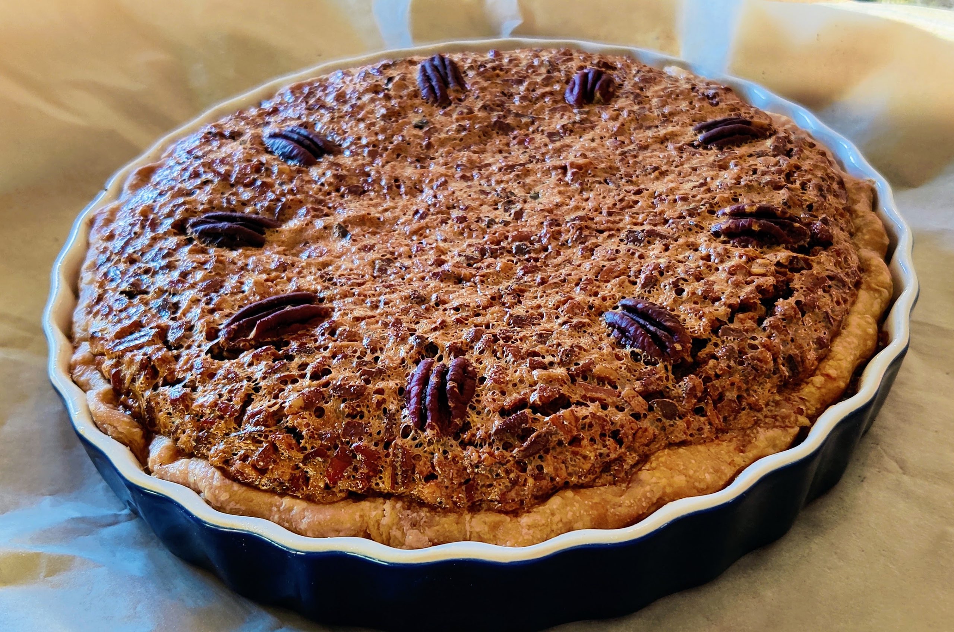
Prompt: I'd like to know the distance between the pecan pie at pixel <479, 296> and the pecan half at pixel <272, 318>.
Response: ~0.063 meters

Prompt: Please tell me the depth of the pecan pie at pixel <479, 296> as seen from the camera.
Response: ~0.335 meters

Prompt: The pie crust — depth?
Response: ~0.293 meters

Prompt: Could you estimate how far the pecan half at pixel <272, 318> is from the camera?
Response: ~0.327 meters

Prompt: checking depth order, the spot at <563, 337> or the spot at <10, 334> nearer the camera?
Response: The spot at <563, 337>

